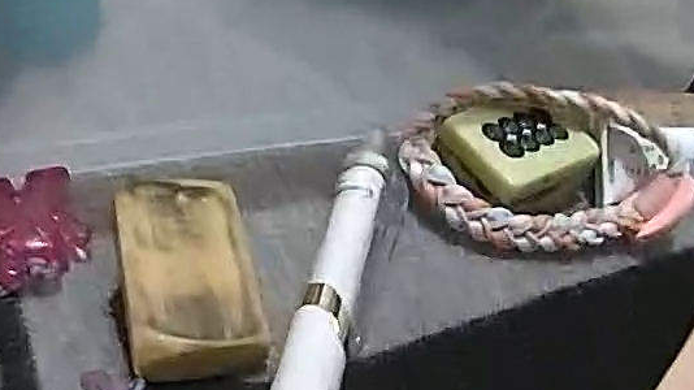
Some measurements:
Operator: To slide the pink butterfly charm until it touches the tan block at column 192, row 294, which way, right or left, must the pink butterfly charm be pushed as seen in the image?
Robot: Right.
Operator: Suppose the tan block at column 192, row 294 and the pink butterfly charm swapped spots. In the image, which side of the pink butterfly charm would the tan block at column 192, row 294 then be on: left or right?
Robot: Left.
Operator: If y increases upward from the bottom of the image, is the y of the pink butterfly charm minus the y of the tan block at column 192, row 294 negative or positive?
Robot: Positive.
